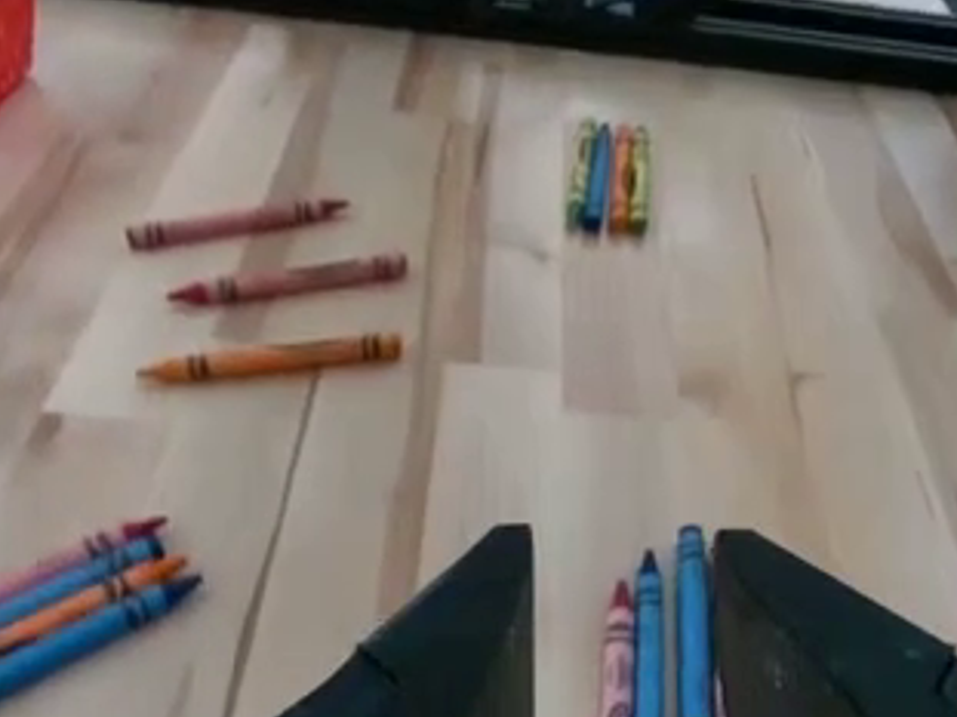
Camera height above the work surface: 25 centimetres.
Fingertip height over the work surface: 16 centimetres.
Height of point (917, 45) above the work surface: 2 centimetres.
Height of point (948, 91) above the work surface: 0 centimetres.
